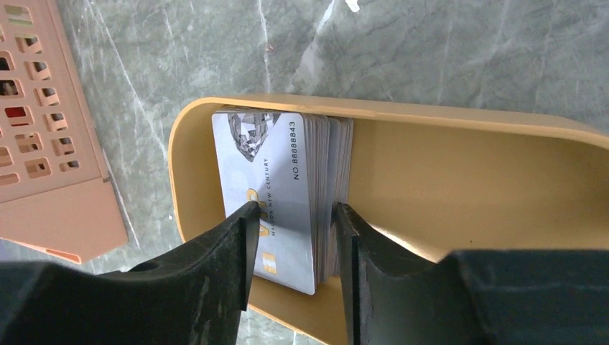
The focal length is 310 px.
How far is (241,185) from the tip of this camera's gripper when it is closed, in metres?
0.030

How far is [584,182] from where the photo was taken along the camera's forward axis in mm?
106

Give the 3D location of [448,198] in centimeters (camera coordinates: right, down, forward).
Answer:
(5.8, 1.1, 13.1)

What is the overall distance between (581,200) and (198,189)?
0.167 metres

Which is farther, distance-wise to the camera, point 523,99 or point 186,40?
point 186,40

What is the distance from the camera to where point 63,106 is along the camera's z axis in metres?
0.259

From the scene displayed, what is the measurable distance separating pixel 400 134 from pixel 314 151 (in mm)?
38

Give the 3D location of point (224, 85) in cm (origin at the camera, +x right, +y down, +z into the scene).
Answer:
(-5.0, -5.0, 18.3)

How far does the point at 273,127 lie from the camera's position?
13.2 cm

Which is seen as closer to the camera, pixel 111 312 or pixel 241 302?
pixel 111 312

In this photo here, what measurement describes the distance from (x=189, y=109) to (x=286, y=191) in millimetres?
57

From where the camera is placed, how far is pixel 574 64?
0.331 ft

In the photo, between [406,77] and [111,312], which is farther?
[406,77]

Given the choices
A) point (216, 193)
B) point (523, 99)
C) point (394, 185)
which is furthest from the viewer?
point (216, 193)

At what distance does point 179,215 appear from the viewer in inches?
6.52

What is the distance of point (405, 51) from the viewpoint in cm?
12.7

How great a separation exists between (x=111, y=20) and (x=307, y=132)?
19.7 cm

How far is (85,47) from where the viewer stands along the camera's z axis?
0.824ft

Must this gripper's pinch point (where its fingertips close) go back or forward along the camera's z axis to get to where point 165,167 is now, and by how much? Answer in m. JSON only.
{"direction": "forward", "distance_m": 0.087}

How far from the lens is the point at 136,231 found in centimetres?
28.8

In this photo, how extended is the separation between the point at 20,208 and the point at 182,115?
191 mm

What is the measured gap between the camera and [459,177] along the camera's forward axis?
0.127 meters

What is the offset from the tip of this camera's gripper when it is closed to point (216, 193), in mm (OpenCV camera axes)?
(-47, -6, 27)

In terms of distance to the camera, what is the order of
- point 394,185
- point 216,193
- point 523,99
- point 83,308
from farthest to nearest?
1. point 216,193
2. point 394,185
3. point 523,99
4. point 83,308

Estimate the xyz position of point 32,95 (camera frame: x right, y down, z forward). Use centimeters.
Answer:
(-21.8, -6.0, 24.3)

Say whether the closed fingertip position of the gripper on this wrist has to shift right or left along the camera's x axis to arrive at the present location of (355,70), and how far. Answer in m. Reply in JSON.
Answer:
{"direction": "right", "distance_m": 0.026}
